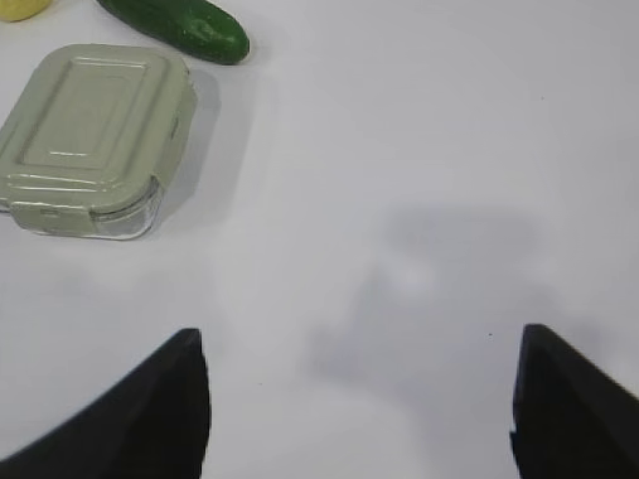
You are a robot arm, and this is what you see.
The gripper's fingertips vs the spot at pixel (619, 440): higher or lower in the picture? Higher
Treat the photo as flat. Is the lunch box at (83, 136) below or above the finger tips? Above
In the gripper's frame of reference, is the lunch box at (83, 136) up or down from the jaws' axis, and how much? Down by 2.7 centimetres
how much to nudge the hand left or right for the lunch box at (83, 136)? Left by 16.3 centimetres
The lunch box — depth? 38.0 centimetres
